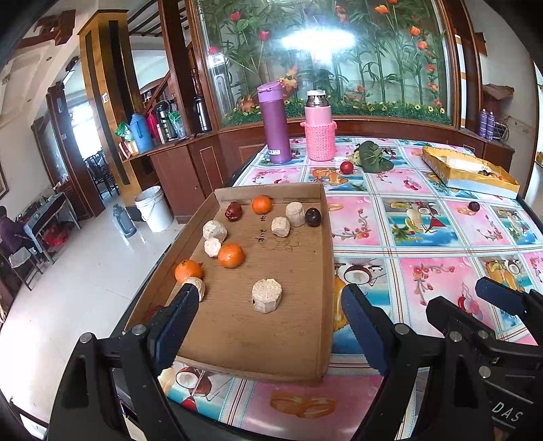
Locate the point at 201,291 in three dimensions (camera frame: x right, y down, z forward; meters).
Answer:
(-0.080, 0.073, 0.225)

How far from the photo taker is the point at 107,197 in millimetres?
3225

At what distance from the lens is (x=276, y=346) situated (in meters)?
0.176

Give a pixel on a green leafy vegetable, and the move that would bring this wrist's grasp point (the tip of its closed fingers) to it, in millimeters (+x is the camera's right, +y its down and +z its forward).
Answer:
[372, 158], offset (237, -198, 296)

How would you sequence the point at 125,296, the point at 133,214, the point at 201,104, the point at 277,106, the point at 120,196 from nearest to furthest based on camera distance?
the point at 277,106
the point at 125,296
the point at 201,104
the point at 133,214
the point at 120,196

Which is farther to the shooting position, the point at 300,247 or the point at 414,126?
the point at 414,126

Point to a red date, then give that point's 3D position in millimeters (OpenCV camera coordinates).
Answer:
(233, 211), at (-61, -28, 343)

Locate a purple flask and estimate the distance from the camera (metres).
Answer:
(274,124), 0.490 metres

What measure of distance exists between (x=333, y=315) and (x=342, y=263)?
10.2 cm

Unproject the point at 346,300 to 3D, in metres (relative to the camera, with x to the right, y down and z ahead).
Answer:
(0.041, 0.039, 0.104)

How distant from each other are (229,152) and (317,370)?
1.548 metres

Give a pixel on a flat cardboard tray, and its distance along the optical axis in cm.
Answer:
(299, 360), 16.1 cm

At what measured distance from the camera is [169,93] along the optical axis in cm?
147.9

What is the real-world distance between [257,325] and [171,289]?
133mm

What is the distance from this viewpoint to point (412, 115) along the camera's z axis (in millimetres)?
1035

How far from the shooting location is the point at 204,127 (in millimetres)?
1474

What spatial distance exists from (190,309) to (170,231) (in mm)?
1901

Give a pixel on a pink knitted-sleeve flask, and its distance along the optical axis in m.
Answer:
(319, 126), 0.458 m

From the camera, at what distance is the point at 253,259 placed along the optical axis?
27.4 cm

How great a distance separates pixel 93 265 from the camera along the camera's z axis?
1.573 meters

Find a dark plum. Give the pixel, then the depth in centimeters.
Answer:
(313, 217), 30.0 centimeters

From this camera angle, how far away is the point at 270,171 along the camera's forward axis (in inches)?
20.37
